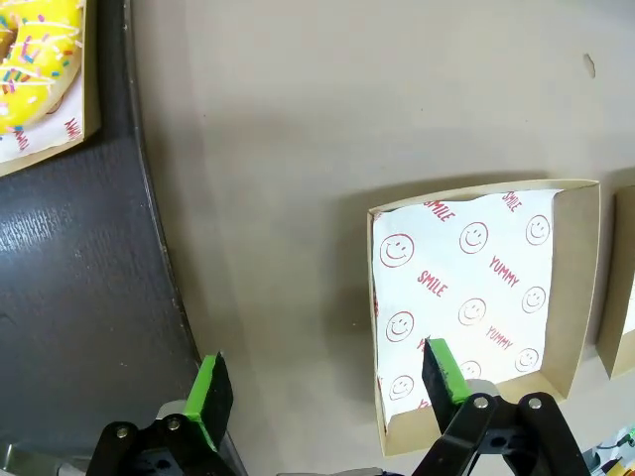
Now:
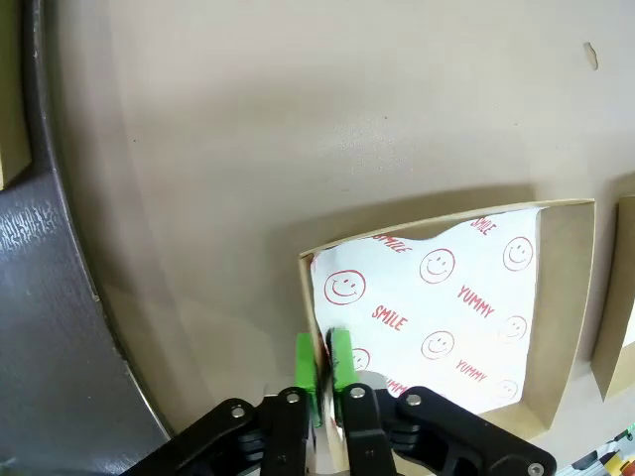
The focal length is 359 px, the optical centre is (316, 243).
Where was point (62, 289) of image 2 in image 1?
[116, 250]
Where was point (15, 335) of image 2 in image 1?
[54, 301]
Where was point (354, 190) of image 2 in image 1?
[399, 168]
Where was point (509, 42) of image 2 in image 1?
[523, 53]
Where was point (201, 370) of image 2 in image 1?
[249, 334]
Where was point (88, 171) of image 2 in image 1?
[160, 138]
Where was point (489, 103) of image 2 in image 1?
[508, 103]
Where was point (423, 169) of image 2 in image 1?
[455, 153]
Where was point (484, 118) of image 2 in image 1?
[504, 115]
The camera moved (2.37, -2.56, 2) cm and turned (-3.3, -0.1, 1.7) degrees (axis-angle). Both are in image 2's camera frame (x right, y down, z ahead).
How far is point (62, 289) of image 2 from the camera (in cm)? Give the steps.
In image 1: (116, 250)
Lens distortion: too large to triangulate
Depth ≈ 14.6 cm
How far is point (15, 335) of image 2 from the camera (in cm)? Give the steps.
In image 1: (54, 301)
Lens distortion: too large to triangulate
Depth ≈ 15.2 cm
